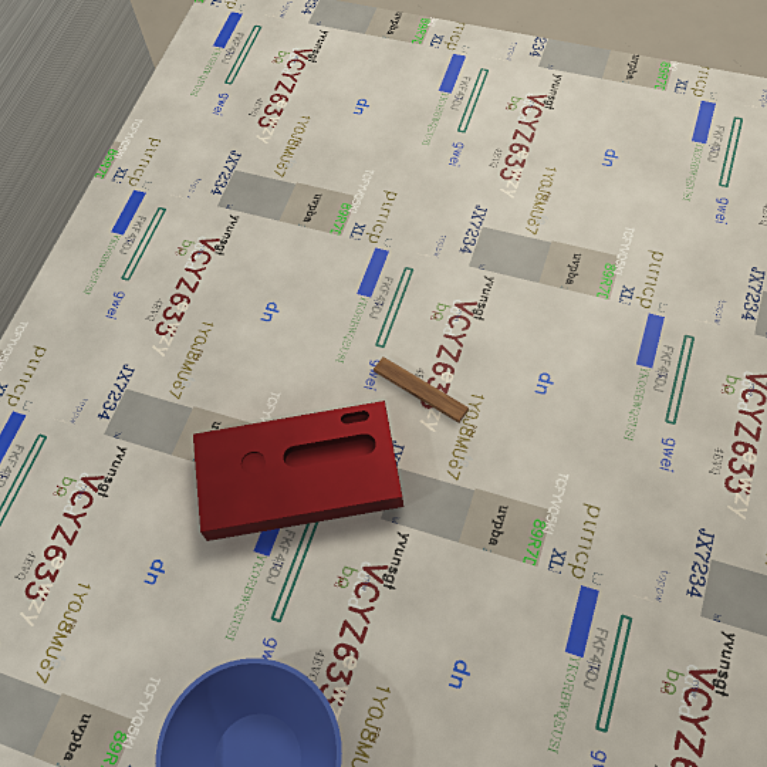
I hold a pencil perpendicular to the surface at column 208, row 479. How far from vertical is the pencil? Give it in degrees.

0

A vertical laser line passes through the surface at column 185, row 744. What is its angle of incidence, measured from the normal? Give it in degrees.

49

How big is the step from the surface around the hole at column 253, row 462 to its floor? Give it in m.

0.003

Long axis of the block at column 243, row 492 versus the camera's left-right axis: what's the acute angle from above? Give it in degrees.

9

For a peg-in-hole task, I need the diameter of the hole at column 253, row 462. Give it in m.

0.023

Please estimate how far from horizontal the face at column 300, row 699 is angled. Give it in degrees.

50

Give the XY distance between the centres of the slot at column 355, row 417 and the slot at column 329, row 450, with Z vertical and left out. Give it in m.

0.041

